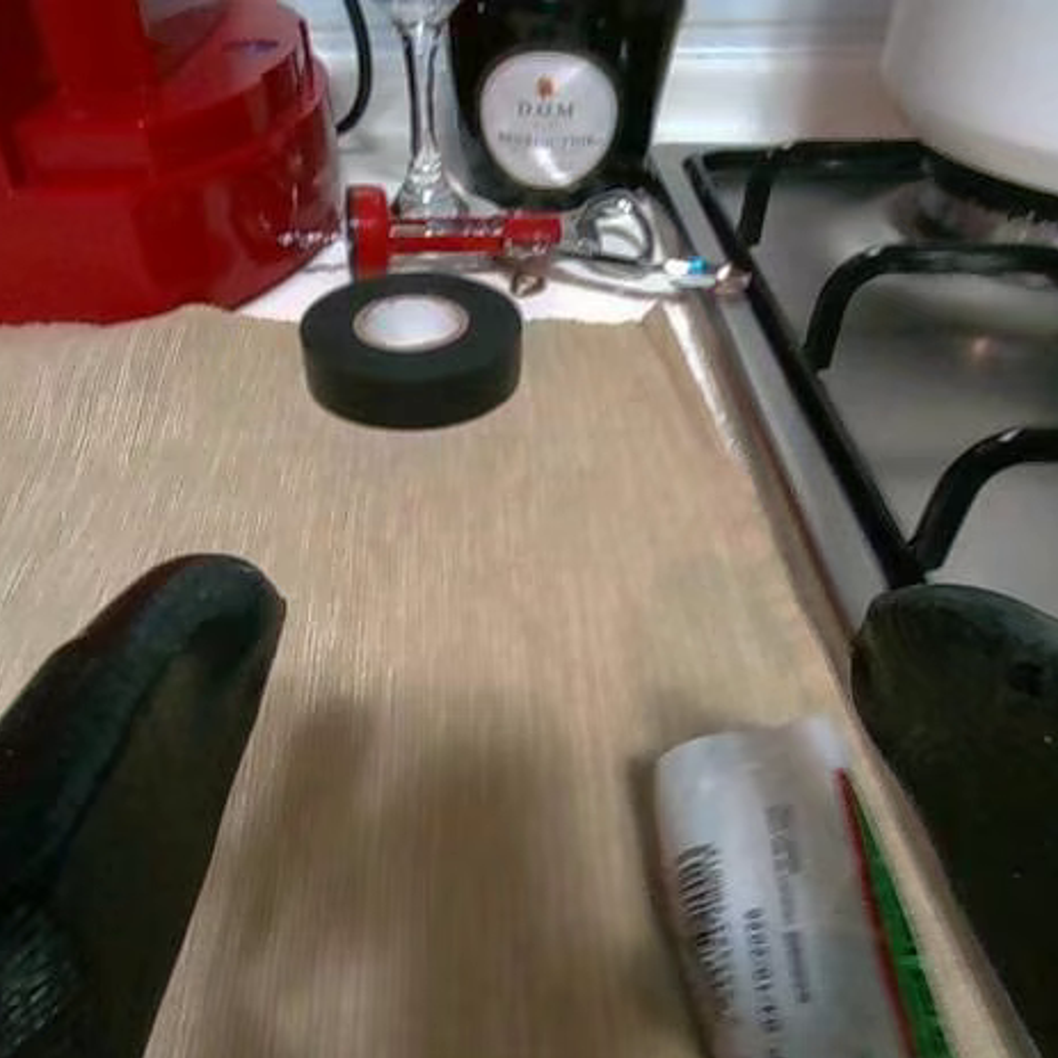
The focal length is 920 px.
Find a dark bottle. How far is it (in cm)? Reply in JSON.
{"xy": [554, 94], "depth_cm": 34.1}
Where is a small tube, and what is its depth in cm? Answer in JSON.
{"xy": [782, 903], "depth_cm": 13.7}
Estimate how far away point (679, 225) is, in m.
0.36
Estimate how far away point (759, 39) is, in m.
0.43
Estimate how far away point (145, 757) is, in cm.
6.9
